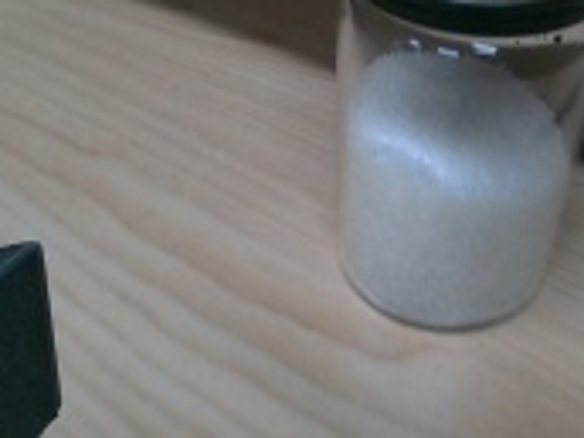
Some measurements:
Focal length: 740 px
the salt jar at pixel <473, 93> depth (from camera) ... 14.4 centimetres
the spot at <314, 334> depth (from camera) ... 18.3 centimetres
the spot at <69, 66> depth (from camera) ... 27.3 centimetres
the spot at <487, 334> depth (from camera) ... 18.0 centimetres
the spot at <93, 385> depth (from camera) ... 17.6 centimetres
